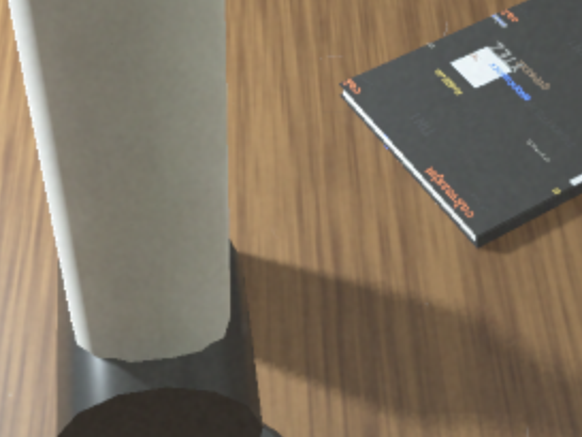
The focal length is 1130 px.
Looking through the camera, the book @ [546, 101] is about 70.1 cm away.
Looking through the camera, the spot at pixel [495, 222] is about 64.0 cm away.
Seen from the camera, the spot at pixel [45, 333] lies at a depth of 63.3 cm.
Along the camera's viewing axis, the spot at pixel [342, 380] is 59.4 cm out.
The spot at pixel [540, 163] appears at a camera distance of 66.7 cm.
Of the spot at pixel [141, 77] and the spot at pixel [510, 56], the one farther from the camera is the spot at pixel [510, 56].
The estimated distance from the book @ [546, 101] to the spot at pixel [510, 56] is 4.7 cm.
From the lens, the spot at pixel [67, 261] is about 36.4 cm away.
